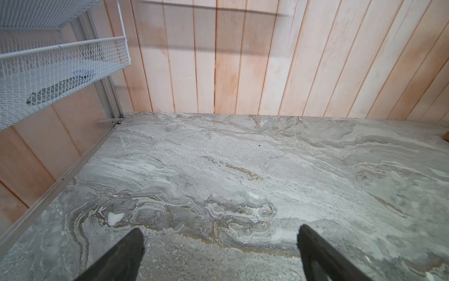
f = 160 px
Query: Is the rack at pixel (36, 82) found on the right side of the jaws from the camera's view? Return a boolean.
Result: false
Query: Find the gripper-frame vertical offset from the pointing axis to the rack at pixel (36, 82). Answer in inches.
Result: up by 2.7in
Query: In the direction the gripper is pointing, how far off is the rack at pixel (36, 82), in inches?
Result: 5.0in
